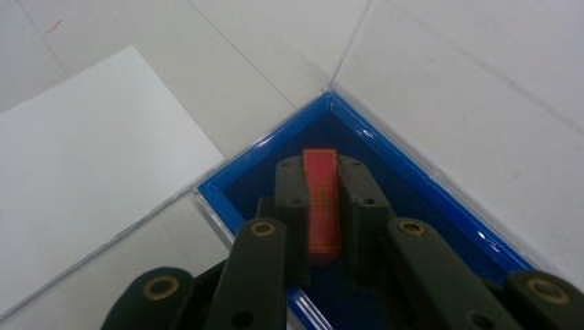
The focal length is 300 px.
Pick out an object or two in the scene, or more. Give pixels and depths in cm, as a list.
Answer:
- small blue tray [426, 200]: 13.0 cm
- thin red-orange block [321, 206]: 9.4 cm

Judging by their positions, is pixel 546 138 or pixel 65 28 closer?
pixel 546 138

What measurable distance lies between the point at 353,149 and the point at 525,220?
0.089 metres

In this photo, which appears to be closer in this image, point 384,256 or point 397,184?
point 384,256

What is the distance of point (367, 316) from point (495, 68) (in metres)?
0.165

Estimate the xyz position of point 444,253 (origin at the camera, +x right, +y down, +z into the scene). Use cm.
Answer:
(3.2, 1.8, 6.2)

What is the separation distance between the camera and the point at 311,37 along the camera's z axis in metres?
0.191

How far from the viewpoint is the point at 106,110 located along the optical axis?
0.168 m

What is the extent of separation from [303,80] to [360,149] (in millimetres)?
61

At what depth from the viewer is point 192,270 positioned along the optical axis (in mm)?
133

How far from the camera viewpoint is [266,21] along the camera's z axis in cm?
19.8

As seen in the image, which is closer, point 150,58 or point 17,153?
point 17,153

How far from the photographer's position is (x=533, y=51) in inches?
7.28

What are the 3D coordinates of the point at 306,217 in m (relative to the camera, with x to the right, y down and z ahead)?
(0.004, 0.014, 0.078)

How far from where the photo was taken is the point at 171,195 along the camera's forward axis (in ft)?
0.477

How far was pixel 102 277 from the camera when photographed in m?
0.132

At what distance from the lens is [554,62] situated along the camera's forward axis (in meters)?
0.182

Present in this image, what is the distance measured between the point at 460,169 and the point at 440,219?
0.133ft
